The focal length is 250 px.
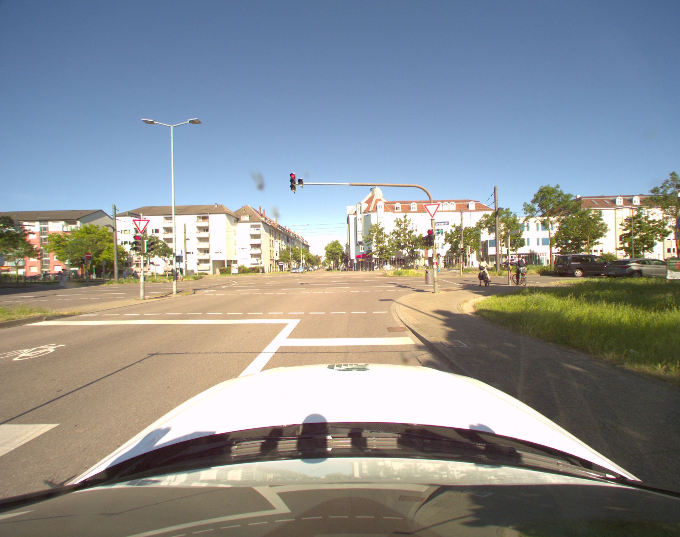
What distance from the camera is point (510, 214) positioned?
108 feet

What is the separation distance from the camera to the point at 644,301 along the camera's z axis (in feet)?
21.5

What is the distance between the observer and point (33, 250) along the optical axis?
166ft

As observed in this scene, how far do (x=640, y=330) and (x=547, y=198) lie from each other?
2526 cm

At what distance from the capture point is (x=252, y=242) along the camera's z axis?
224ft

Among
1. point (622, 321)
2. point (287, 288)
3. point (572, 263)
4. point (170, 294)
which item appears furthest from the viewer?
point (572, 263)

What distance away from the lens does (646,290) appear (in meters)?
8.36

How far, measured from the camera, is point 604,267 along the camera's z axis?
59.9ft

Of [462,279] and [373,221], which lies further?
[373,221]

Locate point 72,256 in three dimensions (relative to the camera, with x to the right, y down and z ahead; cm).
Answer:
(-5373, -211, 5024)

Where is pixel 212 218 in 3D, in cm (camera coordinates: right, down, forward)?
(-3228, -1176, 6198)

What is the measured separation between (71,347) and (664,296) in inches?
553

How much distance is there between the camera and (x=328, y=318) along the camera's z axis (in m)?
7.52

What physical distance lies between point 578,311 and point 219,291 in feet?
56.9

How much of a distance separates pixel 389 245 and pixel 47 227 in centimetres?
8209

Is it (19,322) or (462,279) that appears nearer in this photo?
(19,322)

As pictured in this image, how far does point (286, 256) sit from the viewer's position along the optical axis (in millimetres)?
74924

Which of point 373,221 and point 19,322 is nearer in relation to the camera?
point 19,322

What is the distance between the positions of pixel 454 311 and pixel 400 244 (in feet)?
163

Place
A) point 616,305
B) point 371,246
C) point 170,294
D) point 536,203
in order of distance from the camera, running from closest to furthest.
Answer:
1. point 616,305
2. point 170,294
3. point 536,203
4. point 371,246

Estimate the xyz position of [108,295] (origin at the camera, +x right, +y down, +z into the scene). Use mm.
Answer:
(-15063, 1793, 16213)

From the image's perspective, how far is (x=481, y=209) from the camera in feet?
204

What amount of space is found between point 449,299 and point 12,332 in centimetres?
1303
